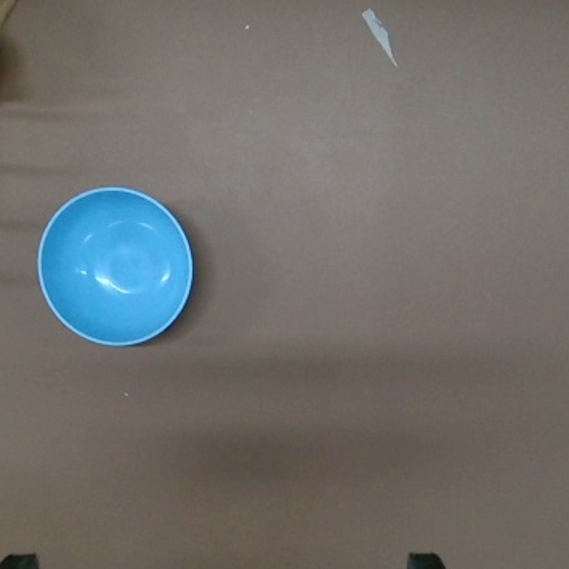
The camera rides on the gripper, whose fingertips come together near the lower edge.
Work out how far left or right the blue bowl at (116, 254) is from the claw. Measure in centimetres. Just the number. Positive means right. -12.6
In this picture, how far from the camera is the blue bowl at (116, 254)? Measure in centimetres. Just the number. 56.4
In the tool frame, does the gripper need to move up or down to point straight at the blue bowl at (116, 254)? up
